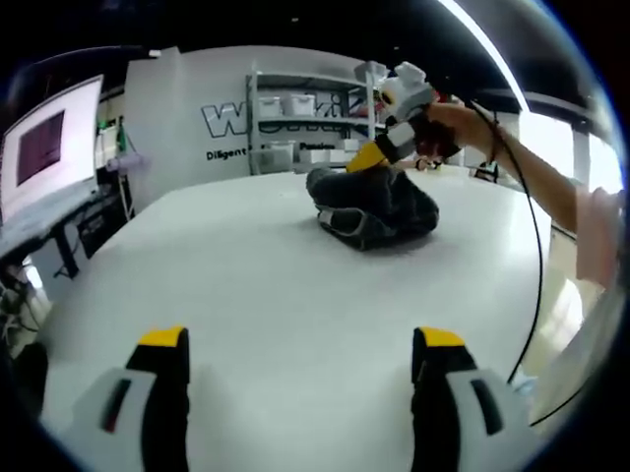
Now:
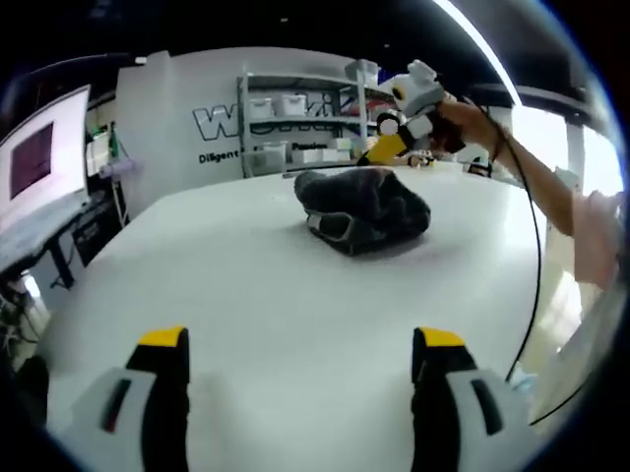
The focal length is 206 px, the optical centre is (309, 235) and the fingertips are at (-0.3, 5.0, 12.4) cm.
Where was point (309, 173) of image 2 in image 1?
[321, 169]
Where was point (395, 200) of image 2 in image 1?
[406, 197]
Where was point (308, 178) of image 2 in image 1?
[320, 174]
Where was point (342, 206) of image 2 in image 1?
[354, 201]
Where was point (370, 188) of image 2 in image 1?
[383, 184]
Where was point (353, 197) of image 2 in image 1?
[366, 192]
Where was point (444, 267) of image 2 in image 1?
[449, 268]
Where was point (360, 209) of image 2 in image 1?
[373, 205]
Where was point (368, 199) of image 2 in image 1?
[381, 194]
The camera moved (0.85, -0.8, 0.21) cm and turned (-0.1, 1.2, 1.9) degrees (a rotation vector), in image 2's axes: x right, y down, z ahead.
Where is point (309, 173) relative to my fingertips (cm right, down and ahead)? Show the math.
Match in image 1: (321, 169)
Lens distortion: small
With the camera's turn undone = (321, 169) rotated by (0.1, -1.2, -1.9) degrees = (314, 168)
Parallax in x = 314 - 309 = 5 px, too small to triangulate
Depth by eye: about 32.4 cm
Right of the camera: about 0.0 cm
Down from the camera: about -10.1 cm
Offset = (right, down, depth) - fingertips = (0.0, -10.1, 32.4) - (-0.3, 5.0, 12.4) = (0.3, -15.1, 20.0) cm
Between the fingers? no
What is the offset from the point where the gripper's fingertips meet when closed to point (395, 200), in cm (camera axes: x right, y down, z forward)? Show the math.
Match in image 1: (406, 197)
Lens distortion: small
With the camera's turn undone = (406, 197) rotated by (0.1, -1.2, -1.9) degrees = (400, 194)
Parallax in y = 194 - 200 = -6 px, too small to triangulate
Depth by eye: about 24.6 cm
Right of the camera: about 11.0 cm
Down from the camera: about -4.6 cm
Offset = (right, down, depth) - fingertips = (11.0, -4.6, 24.6) - (-0.3, 5.0, 12.4) = (11.3, -9.6, 12.2) cm
Between the fingers? no
